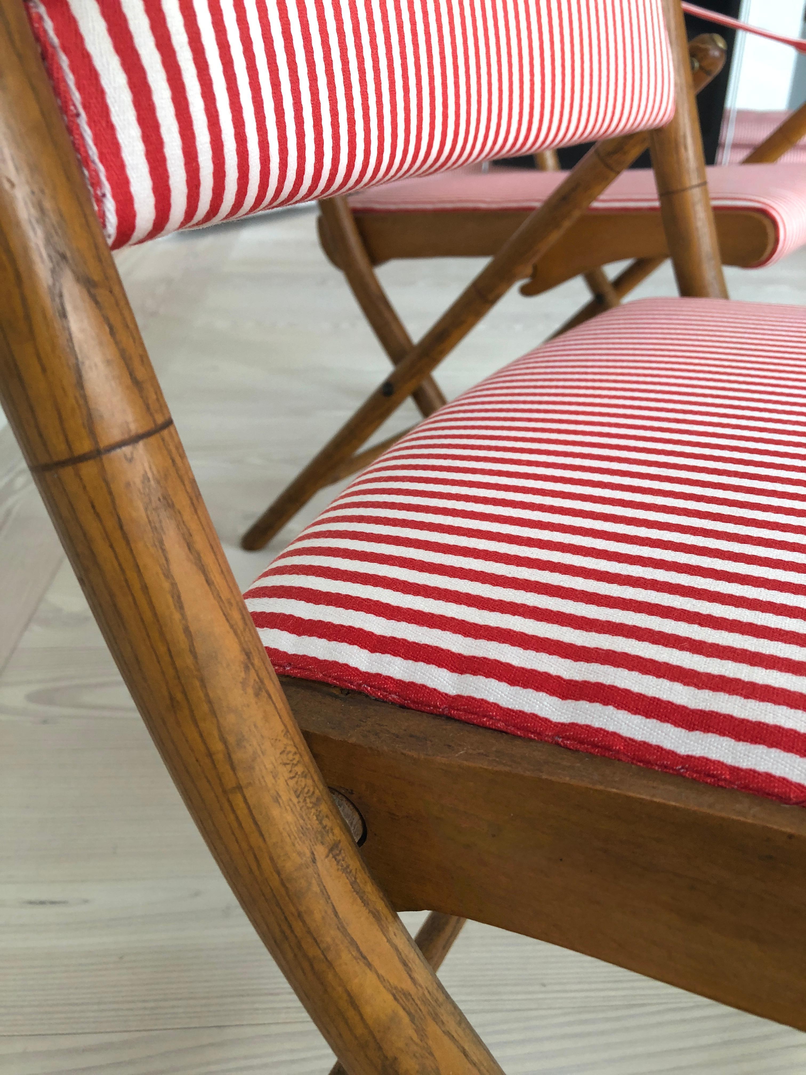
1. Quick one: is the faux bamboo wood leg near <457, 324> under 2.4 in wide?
yes
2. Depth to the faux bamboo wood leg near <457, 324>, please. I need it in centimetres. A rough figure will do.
113
